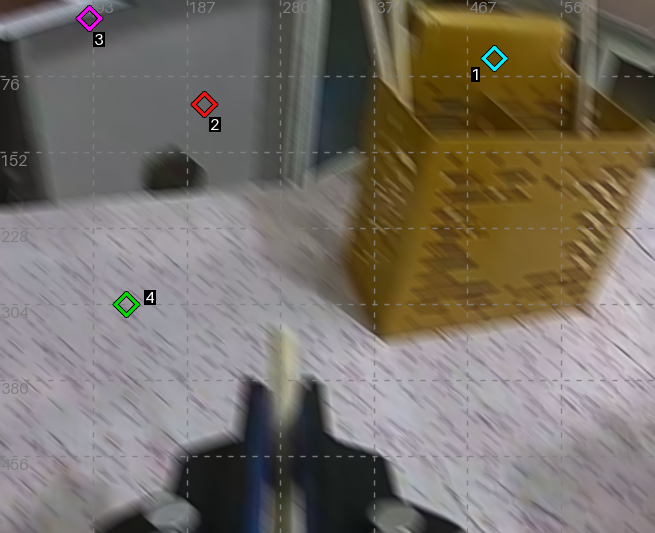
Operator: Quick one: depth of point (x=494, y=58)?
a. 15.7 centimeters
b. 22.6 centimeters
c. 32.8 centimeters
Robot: c. 32.8 centimeters
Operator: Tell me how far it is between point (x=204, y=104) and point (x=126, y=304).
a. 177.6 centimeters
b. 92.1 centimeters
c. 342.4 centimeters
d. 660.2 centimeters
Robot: b. 92.1 centimeters
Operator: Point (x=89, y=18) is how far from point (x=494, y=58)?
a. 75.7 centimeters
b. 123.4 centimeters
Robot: a. 75.7 centimeters
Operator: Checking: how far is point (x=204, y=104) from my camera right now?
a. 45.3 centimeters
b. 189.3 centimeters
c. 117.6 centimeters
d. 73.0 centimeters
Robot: c. 117.6 centimeters
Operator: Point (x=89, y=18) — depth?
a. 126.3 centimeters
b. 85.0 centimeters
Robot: b. 85.0 centimeters
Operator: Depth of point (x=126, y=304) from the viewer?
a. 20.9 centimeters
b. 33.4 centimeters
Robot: b. 33.4 centimeters
